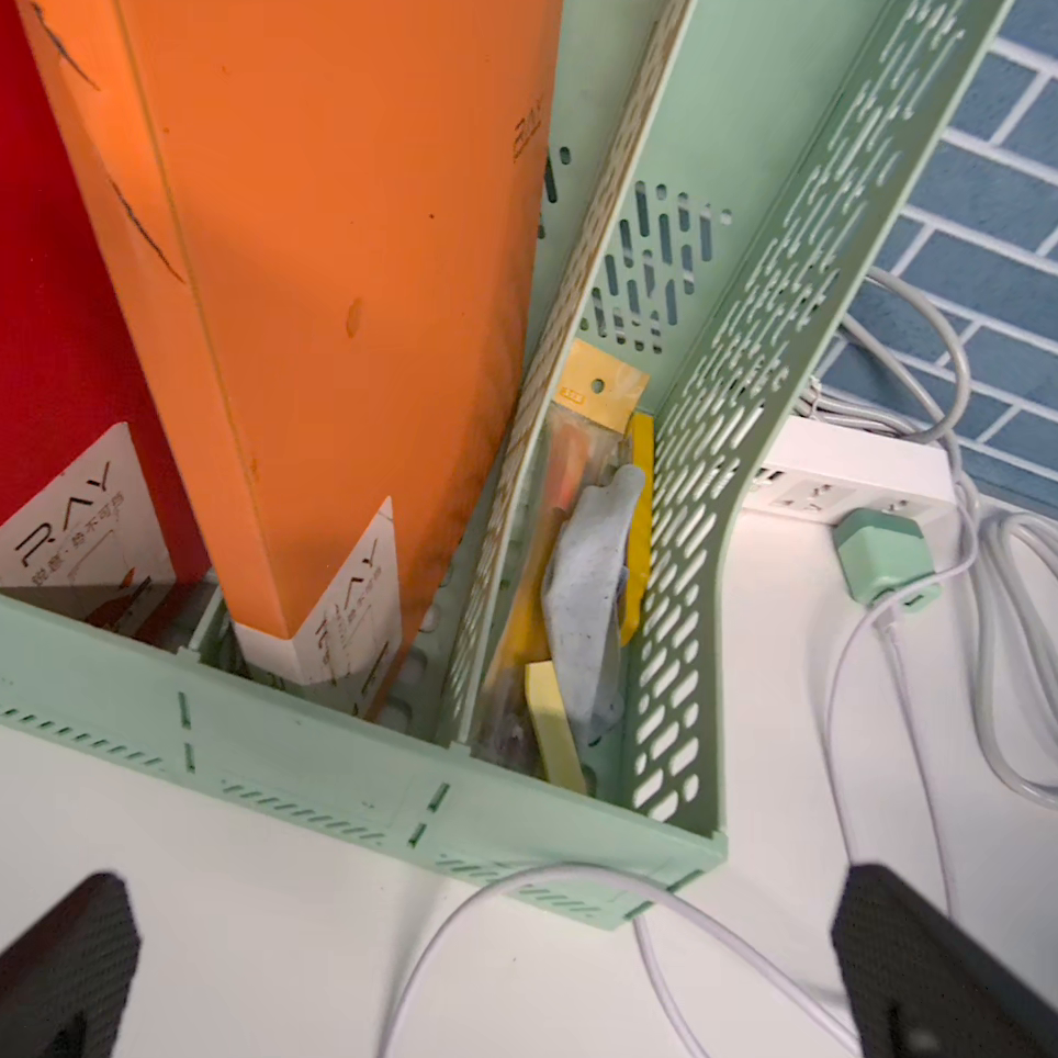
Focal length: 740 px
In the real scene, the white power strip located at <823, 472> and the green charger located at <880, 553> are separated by 5.3 cm, point to point.
